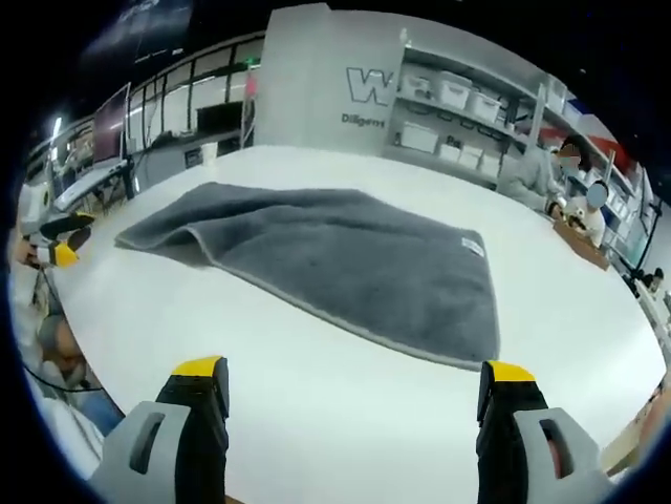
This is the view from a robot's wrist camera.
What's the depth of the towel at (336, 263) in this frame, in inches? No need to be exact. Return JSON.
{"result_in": 11}

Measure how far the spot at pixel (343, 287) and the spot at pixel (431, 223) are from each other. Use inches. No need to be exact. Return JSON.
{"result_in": 11}

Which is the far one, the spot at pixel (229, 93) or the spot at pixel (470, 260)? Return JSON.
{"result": "spot at pixel (229, 93)"}

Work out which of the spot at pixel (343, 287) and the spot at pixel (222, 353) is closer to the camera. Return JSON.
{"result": "spot at pixel (222, 353)"}

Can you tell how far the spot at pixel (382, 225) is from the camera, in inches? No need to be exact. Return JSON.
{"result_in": 15}

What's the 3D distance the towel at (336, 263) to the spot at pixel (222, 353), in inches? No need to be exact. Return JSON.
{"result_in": 7}

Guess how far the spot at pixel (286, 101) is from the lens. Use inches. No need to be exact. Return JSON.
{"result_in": 82}

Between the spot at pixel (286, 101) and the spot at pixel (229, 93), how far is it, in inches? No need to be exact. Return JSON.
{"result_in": 60}

